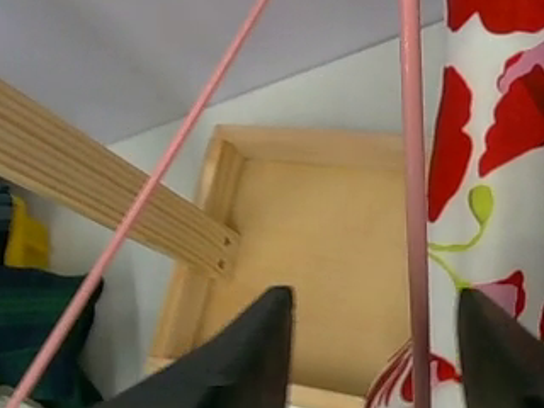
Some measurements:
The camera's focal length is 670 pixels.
Of the point at (24, 274) and the point at (111, 104), is the latter farther from the camera? True or false?
=> True.
Report the point-to-point distance between the point at (38, 254) and the point at (191, 267). Report lengths in cm. Digits only.
=> 20.1
Next: depth of the point at (38, 254) minus depth of the point at (191, 267). Report lengths in cm. Digits only.
=> 11.6
Identify whichever of the point at (524, 359) and the point at (133, 201) lies farther from the camera.
=> point at (133, 201)
Determine the distance from the point at (111, 104) to the point at (133, 201). Report lengths in cm. Digits only.
=> 22.6
